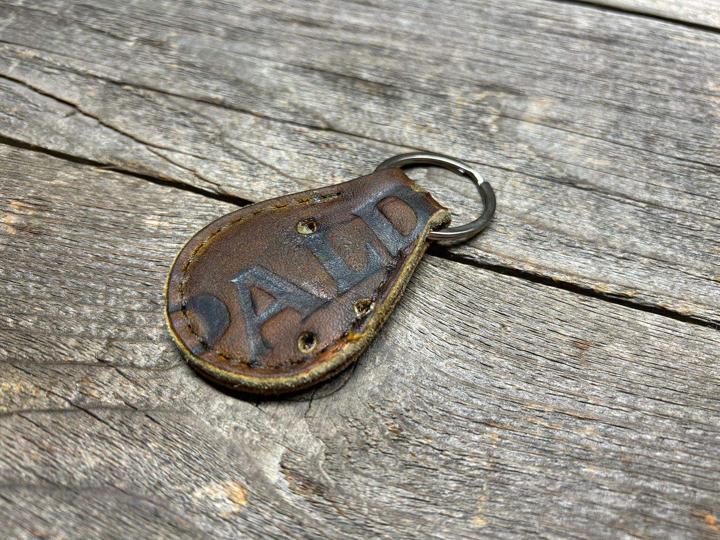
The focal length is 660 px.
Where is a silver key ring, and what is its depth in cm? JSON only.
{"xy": [460, 169], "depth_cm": 16.7}
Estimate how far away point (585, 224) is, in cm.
16.3
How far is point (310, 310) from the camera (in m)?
0.133
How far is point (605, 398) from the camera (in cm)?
13.6
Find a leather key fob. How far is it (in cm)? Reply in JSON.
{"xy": [297, 282], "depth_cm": 13.6}
